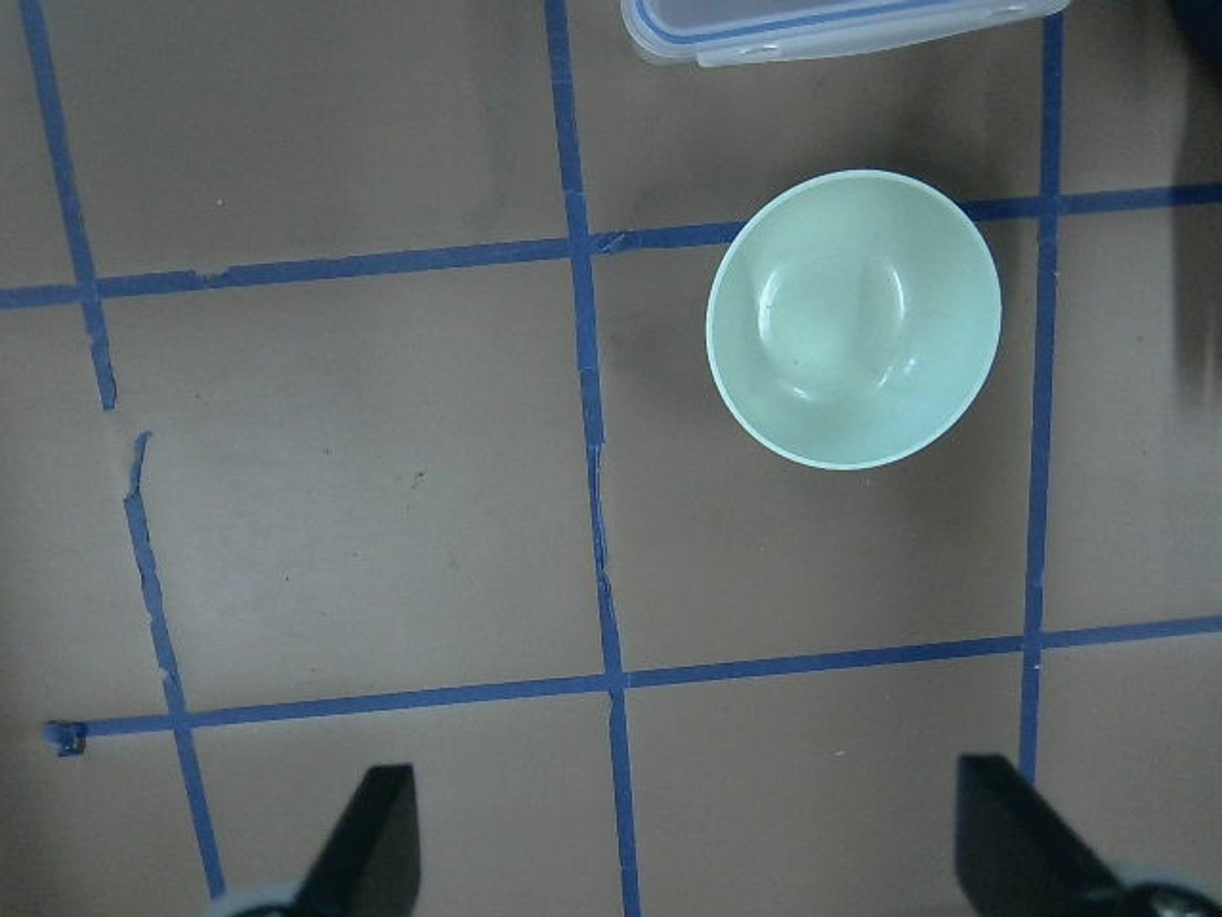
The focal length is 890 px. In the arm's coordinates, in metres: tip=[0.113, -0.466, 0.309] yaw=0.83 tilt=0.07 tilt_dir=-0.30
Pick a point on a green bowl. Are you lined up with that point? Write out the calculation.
Green bowl: at (854, 325)
Where the gripper would land: (619, 462)
Gap right in the image ≈ 0.121 m
Gap up in the image ≈ 0.070 m
Image right, in the arm's axes = (cos(yaw), sin(yaw)) = (cos(0.83), sin(0.83)) = (0.675, 0.738)
Image up, in the arm's axes = (-sin(yaw), cos(yaw)) = (-0.738, 0.675)
Move = gap right · image right + gap up · image up = 0.121 · (0.675, 0.738) + 0.070 · (-0.738, 0.675) = (0.030, 0.137) m
Target = tip + move = (0.113, -0.466) + (0.030, 0.137) = (0.143, -0.329) m
Distance to move = √(0.030² + 0.137²) = 0.140 m
Lined up (within 0.02 m)? 0.140 ≥ 0.02, so no
